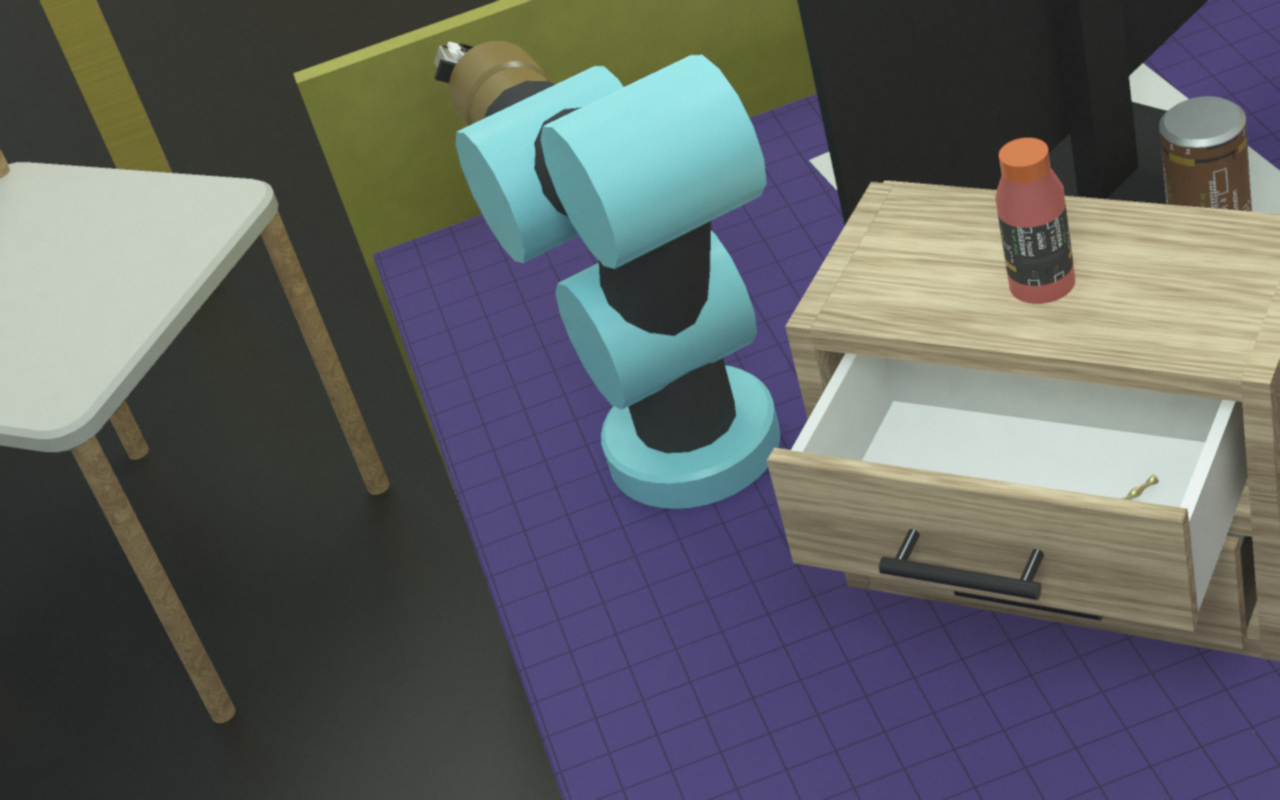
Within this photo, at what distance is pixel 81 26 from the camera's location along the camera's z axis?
9.689 ft

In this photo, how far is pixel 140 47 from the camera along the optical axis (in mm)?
3854

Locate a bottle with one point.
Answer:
(1033,224)

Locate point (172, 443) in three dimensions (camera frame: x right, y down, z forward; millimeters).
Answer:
(-621, 58, 2988)

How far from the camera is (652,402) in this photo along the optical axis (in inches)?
67.05

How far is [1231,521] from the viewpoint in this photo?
4.643 ft

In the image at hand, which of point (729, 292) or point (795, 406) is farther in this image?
point (795, 406)

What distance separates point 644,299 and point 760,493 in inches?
8.43

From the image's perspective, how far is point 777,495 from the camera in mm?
1434

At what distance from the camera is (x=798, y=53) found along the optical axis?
221.0 centimetres

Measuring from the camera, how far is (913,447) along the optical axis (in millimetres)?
1529

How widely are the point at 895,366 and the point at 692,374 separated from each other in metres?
0.20

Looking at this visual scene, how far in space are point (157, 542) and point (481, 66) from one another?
1.28 meters

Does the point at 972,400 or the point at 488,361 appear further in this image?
the point at 488,361

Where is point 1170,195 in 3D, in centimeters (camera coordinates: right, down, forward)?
(42.3, -16.3, 179.1)

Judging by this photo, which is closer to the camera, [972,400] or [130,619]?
[972,400]

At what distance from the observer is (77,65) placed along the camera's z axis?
2983 millimetres

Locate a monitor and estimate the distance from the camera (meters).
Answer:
[989,90], 1.759 meters

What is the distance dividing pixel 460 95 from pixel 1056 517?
642mm
